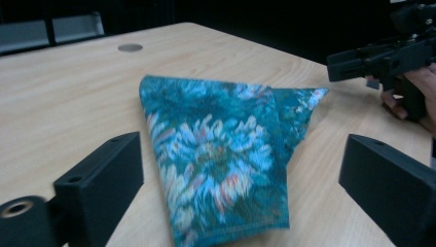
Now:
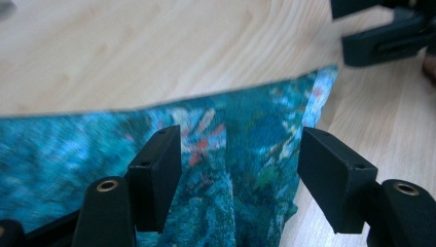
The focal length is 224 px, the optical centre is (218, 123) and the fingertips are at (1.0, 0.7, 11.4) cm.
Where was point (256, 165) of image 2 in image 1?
[285, 111]
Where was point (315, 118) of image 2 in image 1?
[315, 102]
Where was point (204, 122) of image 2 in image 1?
[261, 88]
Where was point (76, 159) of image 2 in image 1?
[200, 93]
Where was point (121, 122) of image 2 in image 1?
[222, 84]
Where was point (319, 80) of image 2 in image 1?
[318, 89]
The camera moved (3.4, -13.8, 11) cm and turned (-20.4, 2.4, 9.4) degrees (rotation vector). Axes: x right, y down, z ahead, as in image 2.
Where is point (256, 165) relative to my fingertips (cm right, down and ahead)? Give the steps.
Match in image 1: (285, 111)
Lens distortion: small
With the camera's turn undone = (285, 111) rotated by (20.4, -2.4, -9.4) degrees = (271, 15)
Parallax in y = 15 - 165 = -150 px
Pixels from centre = 15 - 123 = -108 px
Depth = (focal length * move down - pixels from centre * move ahead) / parallax = (224 * (-13.8) - (-108) * 11) / (-150) = (-3091.2 - (-1188)) / (-150) = -1903.2 / (-150) = 12.7 cm
Right of the camera = (x - centre x) * depth / focal length = (256 - 218) * 12.7 / 224 = 2.2 cm
Down from the camera = (y - centre y) * depth / focal length = (165 - 123) * 12.7 / 224 = 2.4 cm
From the fingertips = (right, down, depth) - fingertips = (2.2, 2.4, 12.7) - (1.0, 0.7, 11.4) = (1.2, 1.7, 1.3) cm
Would the fingertips close on that exact spot? no
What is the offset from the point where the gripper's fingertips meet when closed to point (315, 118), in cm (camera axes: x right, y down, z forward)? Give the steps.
Match in image 1: (315, 102)
Lens distortion: small
With the camera's turn undone = (315, 102) rotated by (20.4, -2.4, -9.4) degrees = (303, -1)
Parallax in y = -1 - 118 = -119 px
Pixels from centre = -1 - 123 = -124 px
Depth = (focal length * move down - pixels from centre * move ahead) / parallax = (224 * (-13.8) - (-124) * 11) / (-119) = (-3091.2 - (-1364)) / (-119) = -1727.2 / (-119) = 14.5 cm
Right of the camera = (x - centre x) * depth / focal length = (315 - 218) * 14.5 / 224 = 6.3 cm
Down from the camera = (y - centre y) * depth / focal length = (118 - 123) * 14.5 / 224 = -0.3 cm
From the fingertips = (right, down, depth) - fingertips = (6.3, -0.3, 14.5) - (1.0, 0.7, 11.4) = (5.3, -1.0, 3.1) cm
Would the fingertips close on that exact spot? no
